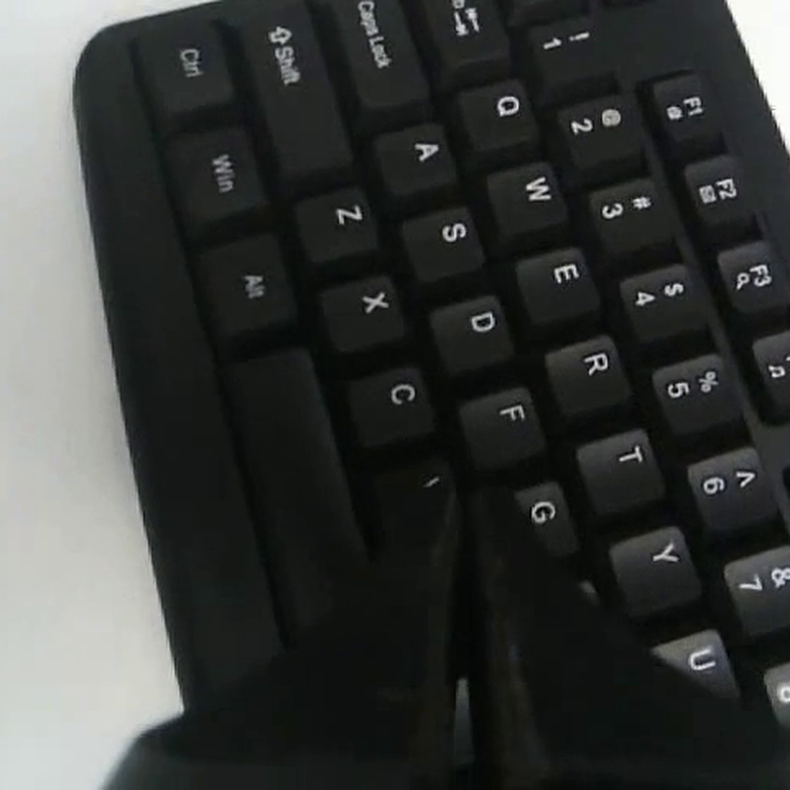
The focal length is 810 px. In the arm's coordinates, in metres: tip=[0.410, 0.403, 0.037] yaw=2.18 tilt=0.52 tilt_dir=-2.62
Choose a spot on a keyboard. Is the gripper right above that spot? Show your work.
Keyboard: at (468, 242)
Going straight down, the gripper lands at: (451, 573)
Gap right in the image ≈ 0.002 m
Gap up in the image ≈ 0.063 m
Image right, in the arm's axes = (cos(yaw), sin(yaw)) = (cos(2.18), sin(2.18)) = (-0.572, 0.820)
Image up, in the arm's axes = (-sin(yaw), cos(yaw)) = (-0.820, -0.572)
Move = gap right × image right + gap up × image up = 0.002 × (-0.572, 0.820) + 0.063 × (-0.820, -0.572) = (-0.053, -0.034) m
New position = tip + move = (0.410, 0.403) + (-0.053, -0.034) = (0.357, 0.369) m
Length of the move = √((-0.053)² + (-0.034)²) = 0.063 m
Lined up (within 0.02 m)? 0.063 ≥ 0.02, so no
